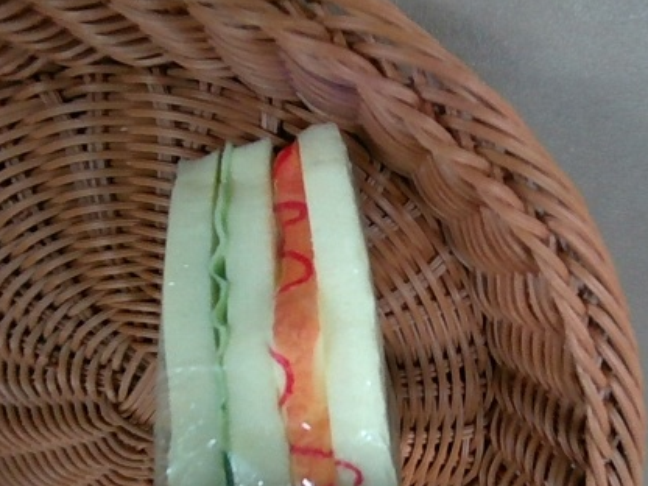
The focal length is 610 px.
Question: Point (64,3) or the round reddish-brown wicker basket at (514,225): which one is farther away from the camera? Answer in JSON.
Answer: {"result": "point (64,3)"}

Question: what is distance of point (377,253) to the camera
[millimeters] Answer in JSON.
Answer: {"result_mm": 177}

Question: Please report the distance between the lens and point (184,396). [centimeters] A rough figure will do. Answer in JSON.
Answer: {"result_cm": 13}

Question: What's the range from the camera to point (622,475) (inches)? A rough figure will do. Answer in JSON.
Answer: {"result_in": 6}

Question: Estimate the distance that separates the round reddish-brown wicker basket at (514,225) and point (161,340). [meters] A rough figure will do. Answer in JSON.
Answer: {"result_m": 0.08}

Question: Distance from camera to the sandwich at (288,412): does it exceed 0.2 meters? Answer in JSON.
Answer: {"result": false}

